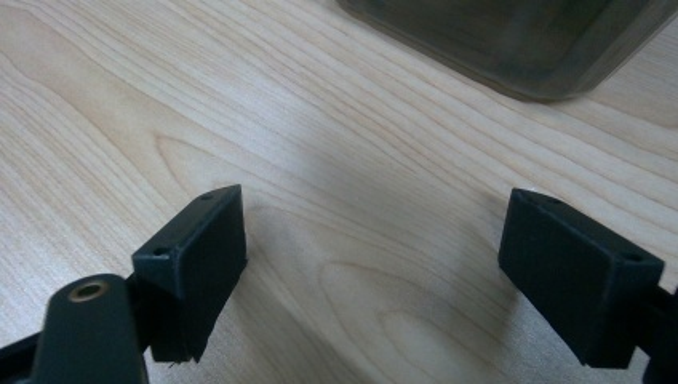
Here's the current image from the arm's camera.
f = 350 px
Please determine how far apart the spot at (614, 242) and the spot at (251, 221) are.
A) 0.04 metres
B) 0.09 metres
B)
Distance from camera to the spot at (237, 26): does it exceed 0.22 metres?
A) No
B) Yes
A)
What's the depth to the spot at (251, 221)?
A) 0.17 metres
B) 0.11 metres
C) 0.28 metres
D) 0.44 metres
B)
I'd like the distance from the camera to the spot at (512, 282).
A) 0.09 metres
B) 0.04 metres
A)
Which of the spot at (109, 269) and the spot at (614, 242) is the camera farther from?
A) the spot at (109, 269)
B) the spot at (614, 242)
A)
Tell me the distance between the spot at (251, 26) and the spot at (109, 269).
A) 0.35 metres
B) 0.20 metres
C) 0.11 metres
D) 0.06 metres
C)
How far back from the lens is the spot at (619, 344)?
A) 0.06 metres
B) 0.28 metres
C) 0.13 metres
A)
